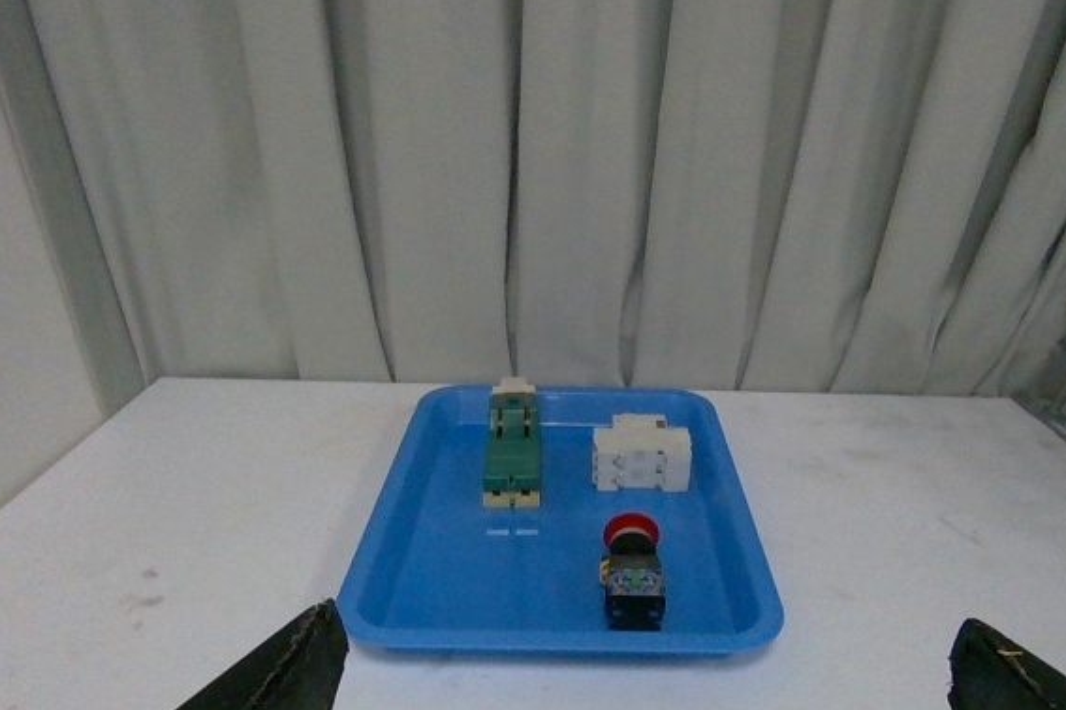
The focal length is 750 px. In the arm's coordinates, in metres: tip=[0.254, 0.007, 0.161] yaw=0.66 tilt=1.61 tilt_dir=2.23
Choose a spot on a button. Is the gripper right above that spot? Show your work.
Button: pixel (634, 570)
Where the gripper would land: below the image
Gap right in the image ≈ 0.038 m
Gap up in the image ≈ 0.301 m
Image right, in the arm's axes = (cos(yaw), sin(yaw)) = (cos(0.66), sin(0.66)) = (0.790, 0.613)
Image up, in the arm's axes = (-sin(yaw), cos(yaw)) = (-0.613, 0.790)
Move = gap right * image right + gap up * image up = 0.038 * (0.790, 0.613) + 0.301 * (-0.613, 0.790) = (-0.154, 0.261) m
Goal = tip + move = (0.254, 0.007) + (-0.154, 0.261) = (0.100, 0.268) m
Length of the move = sqrt((-0.154)^2 + 0.261^2) = 0.303 m
Lined up (within 0.02 m)? 0.303 >= 0.02, so no
